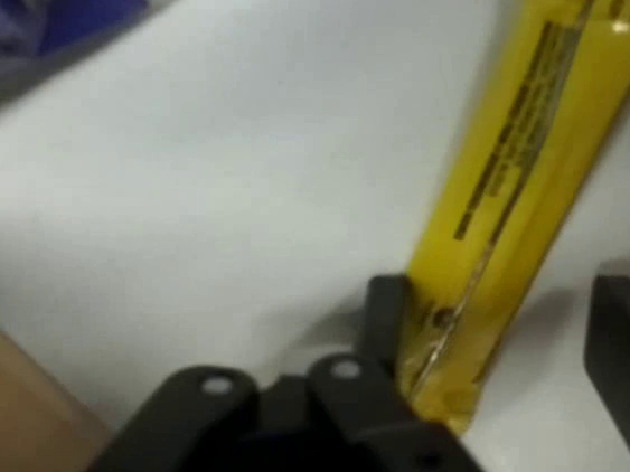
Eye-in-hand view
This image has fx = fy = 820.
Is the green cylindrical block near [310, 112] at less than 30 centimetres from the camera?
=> Not in frame.
What's the distance to pixel [619, 95] from the camera position, in centimeters? Number only.
=> 14.7
i need the depth for pixel [153, 142]
I need it in centimeters. Number only.
=> 13.9
Find a yellow sachet and give the pixel.
=> [520, 196]
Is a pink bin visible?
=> No.
